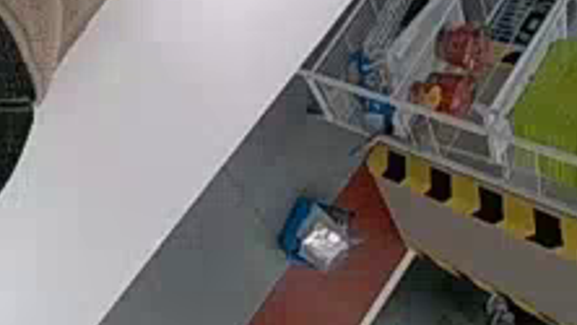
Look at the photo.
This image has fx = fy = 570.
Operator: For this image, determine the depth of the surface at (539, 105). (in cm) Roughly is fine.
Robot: 142 centimetres.
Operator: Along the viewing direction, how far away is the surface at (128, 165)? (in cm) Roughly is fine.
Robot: 41 centimetres.
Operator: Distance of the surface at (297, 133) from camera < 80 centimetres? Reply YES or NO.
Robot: NO.
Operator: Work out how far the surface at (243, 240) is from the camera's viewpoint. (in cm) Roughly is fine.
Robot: 194 centimetres.
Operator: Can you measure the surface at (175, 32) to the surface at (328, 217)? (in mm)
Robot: 1722 millimetres.
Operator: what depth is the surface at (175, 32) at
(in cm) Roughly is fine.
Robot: 40 centimetres.
